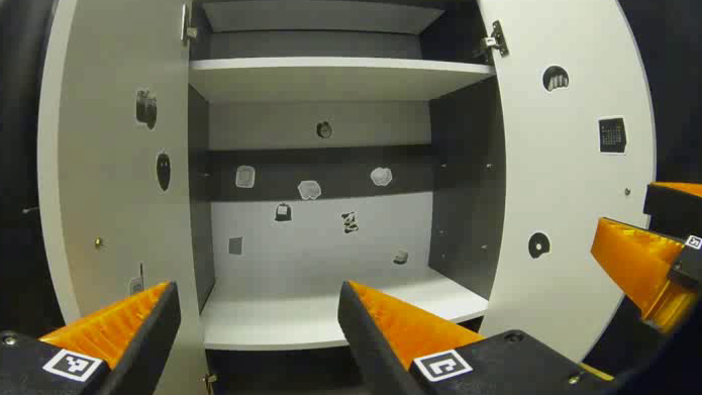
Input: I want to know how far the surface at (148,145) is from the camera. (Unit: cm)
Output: 24.7 cm
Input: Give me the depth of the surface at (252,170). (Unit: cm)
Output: 64.8 cm
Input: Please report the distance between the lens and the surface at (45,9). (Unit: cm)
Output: 42.3 cm
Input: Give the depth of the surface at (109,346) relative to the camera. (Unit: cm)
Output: 7.8 cm
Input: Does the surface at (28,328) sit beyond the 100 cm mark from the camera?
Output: no
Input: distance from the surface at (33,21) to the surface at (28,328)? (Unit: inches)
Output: 36.1 in
